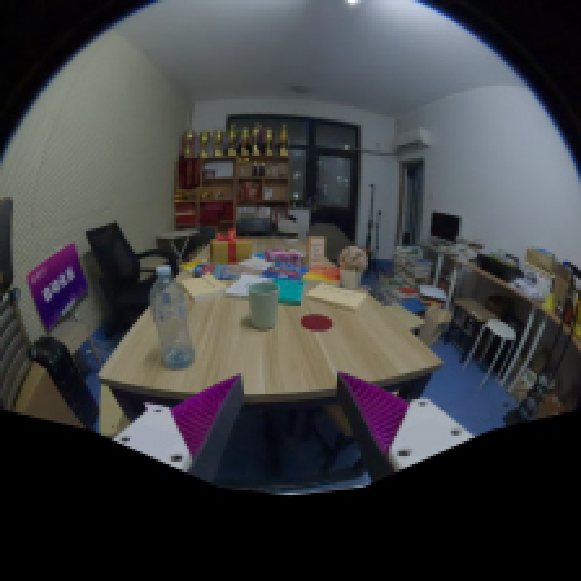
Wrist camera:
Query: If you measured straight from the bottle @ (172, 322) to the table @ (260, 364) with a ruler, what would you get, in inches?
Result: 8.0 in
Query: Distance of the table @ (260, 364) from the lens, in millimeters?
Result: 466 mm
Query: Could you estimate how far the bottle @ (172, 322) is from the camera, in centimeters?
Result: 37.8 cm
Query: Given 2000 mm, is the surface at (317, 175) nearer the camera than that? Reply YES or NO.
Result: NO
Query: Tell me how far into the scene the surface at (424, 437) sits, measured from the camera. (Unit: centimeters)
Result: 6.4 cm
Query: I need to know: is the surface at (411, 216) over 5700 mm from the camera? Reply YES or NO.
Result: NO
